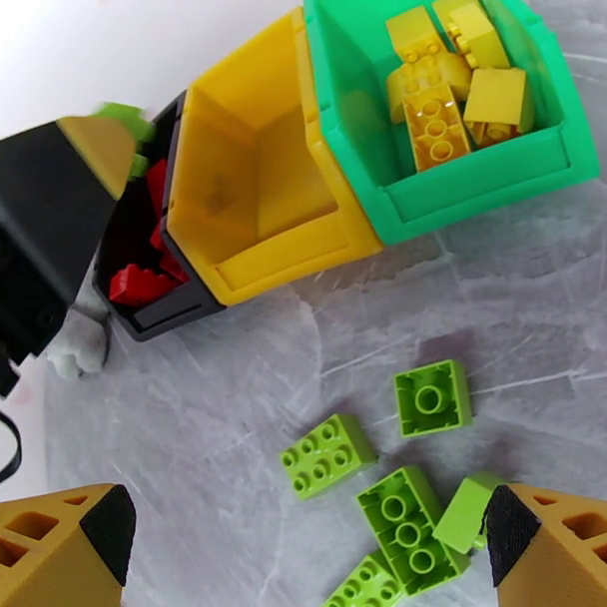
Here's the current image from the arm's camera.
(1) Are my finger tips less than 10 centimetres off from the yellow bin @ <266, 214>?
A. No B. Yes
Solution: A
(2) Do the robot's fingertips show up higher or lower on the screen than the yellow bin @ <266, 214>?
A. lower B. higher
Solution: A
